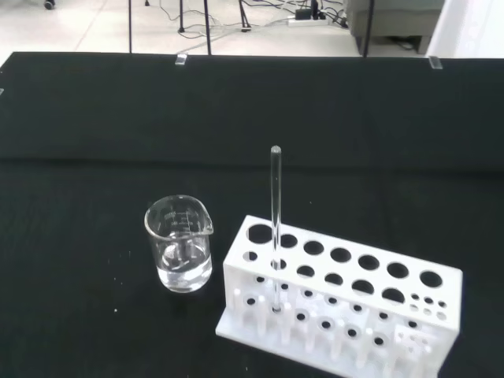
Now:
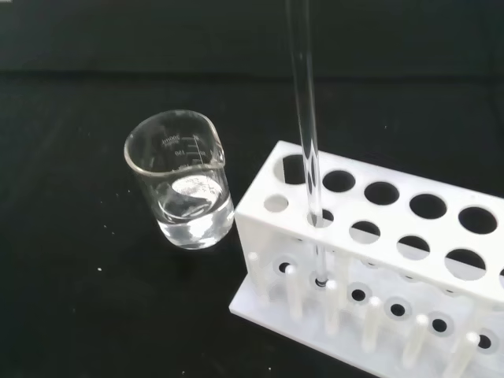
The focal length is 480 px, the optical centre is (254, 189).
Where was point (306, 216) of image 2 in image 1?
[270, 263]
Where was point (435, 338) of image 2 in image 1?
[350, 340]
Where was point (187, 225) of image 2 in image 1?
[182, 273]
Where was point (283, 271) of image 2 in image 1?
[251, 303]
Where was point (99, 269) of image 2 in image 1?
[114, 310]
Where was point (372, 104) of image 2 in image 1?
[302, 186]
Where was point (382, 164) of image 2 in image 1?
[311, 229]
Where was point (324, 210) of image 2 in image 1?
[280, 259]
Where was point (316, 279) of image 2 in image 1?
[273, 308]
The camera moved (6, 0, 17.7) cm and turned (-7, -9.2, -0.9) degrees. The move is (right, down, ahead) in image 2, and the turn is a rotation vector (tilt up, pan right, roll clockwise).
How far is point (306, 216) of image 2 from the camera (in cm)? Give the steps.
In image 1: (270, 263)
Lens distortion: small
Without the rotation = (270, 263) rotated by (7, 9.2, 0.9) degrees = (347, 205)
Parallax in x = 347 - 306 = 41 px
Pixels from centre = 347 - 254 = 93 px
Depth = (focal length * move right - pixels from centre * move ahead) / parallax = (480 * 6 - 93 * 17.7) / 41 = (2880 - 1646.1) / 41 = 1233.9 / 41 = 30.1 cm
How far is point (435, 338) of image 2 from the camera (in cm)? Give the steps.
In image 1: (350, 340)
Lens distortion: small
Without the rotation = (350, 340) rotated by (7, 9.2, 0.9) degrees = (427, 285)
Parallax in y = 285 - 338 = -53 px
Pixels from centre = 285 - 189 = 96 px
Depth = (focal length * move down - pixels from centre * move ahead) / parallax = (480 * 0 - 96 * 17.7) / (-53) = (0 - 1699.2) / (-53) = -1699.2 / (-53) = 32.1 cm
